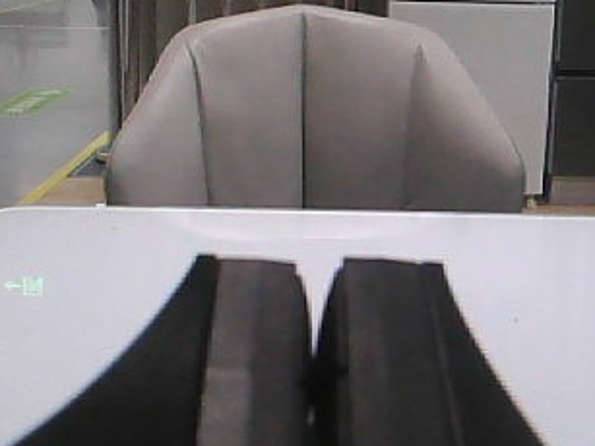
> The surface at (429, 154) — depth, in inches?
Approximately 44.7 in.
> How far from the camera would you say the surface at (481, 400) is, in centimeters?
9.0 cm or so.
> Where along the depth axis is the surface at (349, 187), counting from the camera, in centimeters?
Estimated at 118.3 cm.
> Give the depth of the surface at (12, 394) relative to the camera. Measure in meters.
It's about 0.601 m away.
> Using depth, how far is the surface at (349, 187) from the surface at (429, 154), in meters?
0.112 m or so.
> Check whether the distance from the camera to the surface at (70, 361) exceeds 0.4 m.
Yes.
